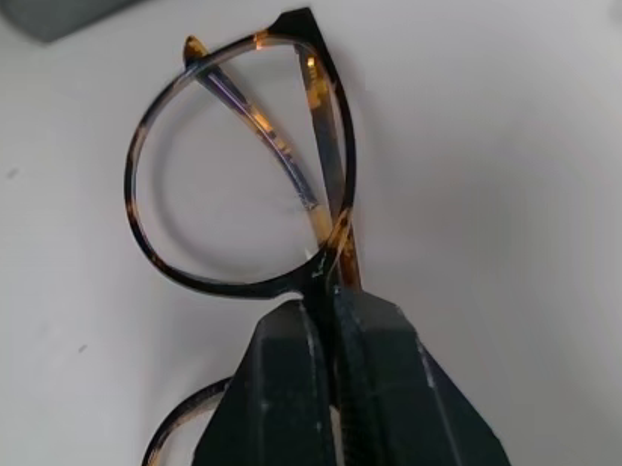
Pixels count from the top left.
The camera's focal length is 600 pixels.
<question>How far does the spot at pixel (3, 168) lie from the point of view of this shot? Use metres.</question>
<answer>0.130 metres</answer>
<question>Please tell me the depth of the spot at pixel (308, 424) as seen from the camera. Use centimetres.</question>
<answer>6.4 centimetres</answer>
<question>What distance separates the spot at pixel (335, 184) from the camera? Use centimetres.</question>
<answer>12.8 centimetres</answer>
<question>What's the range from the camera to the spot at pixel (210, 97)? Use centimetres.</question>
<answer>13.7 centimetres</answer>
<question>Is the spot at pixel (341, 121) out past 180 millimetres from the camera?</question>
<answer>no</answer>
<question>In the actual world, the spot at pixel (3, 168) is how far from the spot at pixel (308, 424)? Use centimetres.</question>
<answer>10.2 centimetres</answer>
